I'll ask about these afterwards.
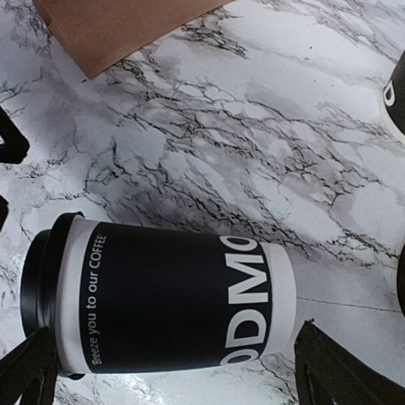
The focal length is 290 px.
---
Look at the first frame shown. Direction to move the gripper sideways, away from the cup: right.
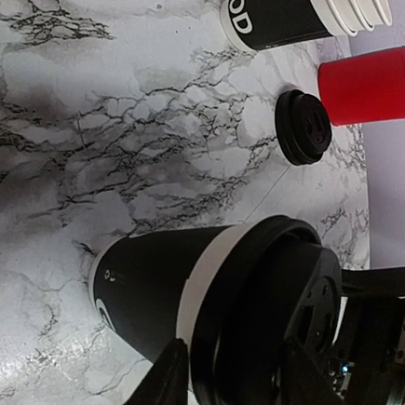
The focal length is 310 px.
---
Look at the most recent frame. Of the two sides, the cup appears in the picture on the right.
